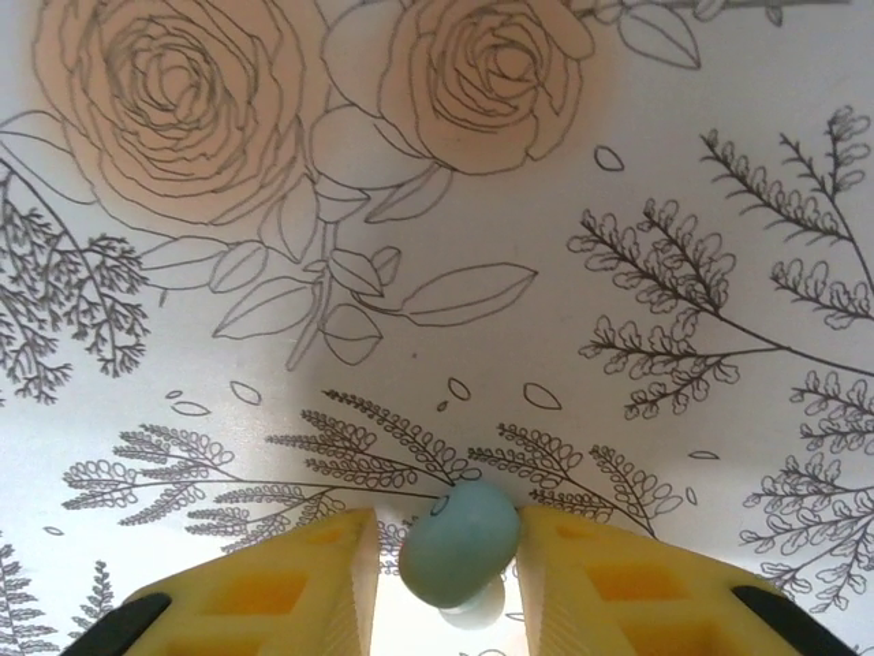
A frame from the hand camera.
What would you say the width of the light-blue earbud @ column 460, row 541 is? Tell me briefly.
0.6 in, roughly.
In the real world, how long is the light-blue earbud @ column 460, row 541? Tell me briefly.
Approximately 0.9 in.
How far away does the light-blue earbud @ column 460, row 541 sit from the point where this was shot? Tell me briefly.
Close to 3.3 in.
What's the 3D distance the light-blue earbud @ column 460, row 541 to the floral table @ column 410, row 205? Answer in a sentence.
It comes to 2.1 in.
